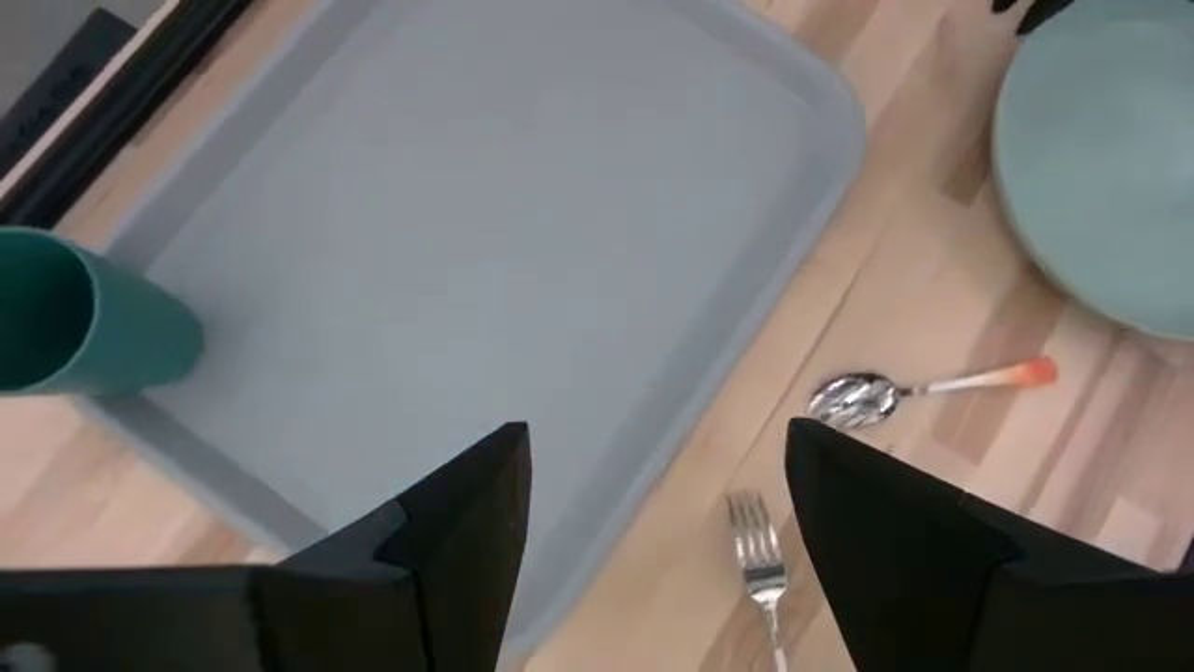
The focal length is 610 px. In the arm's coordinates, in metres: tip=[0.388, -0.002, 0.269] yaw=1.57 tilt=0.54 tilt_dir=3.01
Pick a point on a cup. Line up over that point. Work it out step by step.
Cup: pixel (101, 336)
Going straight down, the gripper lands at: (585, 454)
Gap right in the picture ≈ -0.235 m
Gap up in the picture ≈ 0.054 m
Picture right, in the arm's axes = (cos(yaw), sin(yaw)) = (cos(1.57), sin(1.57)) = (0.001, 1.000)
Picture up, in the arm's axes = (-sin(yaw), cos(yaw)) = (-1.000, 0.001)
Move = gap right × picture right + gap up × picture up = -0.235 × (0.001, 1.000) + 0.054 × (-1.000, 0.001) = (-0.054, -0.235) m
New position = tip + move = (0.388, -0.002) + (-0.054, -0.235) = (0.334, -0.237) m
Distance to move = √((-0.054)² + (-0.235)²) = 0.241 m
Lined up before the move (within 0.02 m)? 0.241 ≥ 0.02, so no
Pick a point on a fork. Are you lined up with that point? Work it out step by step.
Fork: pixel (756, 540)
Going straight down, the gripper lands at: (585, 454)
Gap right in the picture ≈ 0.107 m
Gap up in the picture ≈ -0.054 m
Picture right, in the arm's axes = (cos(yaw), sin(yaw)) = (cos(1.57), sin(1.57)) = (0.001, 1.000)
Picture up, in the arm's axes = (-sin(yaw), cos(yaw)) = (-1.000, 0.001)
Move = gap right × picture right + gap up × picture up = 0.107 × (0.001, 1.000) + (-0.054) × (-1.000, 0.001) = (0.054, 0.107) m
New position = tip + move = (0.388, -0.002) + (0.054, 0.107) = (0.442, 0.105) m
Distance to move = √(0.054² + 0.107²) = 0.120 m
Lined up (within 0.02 m)? 0.120 ≥ 0.02, so no
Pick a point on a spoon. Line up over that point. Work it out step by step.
Spoon: pixel (855, 398)
Going straight down, the gripper lands at: (585, 454)
Gap right in the picture ≈ 0.173 m
Gap up in the picture ≈ 0.035 m
Picture right, in the arm's axes = (cos(yaw), sin(yaw)) = (cos(1.57), sin(1.57)) = (0.001, 1.000)
Picture up, in the arm's axes = (-sin(yaw), cos(yaw)) = (-1.000, 0.001)
Move = gap right × picture right + gap up × picture up = 0.173 × (0.001, 1.000) + 0.035 × (-1.000, 0.001) = (-0.035, 0.173) m
New position = tip + move = (0.388, -0.002) + (-0.035, 0.173) = (0.353, 0.171) m
Distance to move = √((-0.035)² + 0.173²) = 0.177 m
Lined up before the move (within 0.02 m)? 0.177 ≥ 0.02, so no
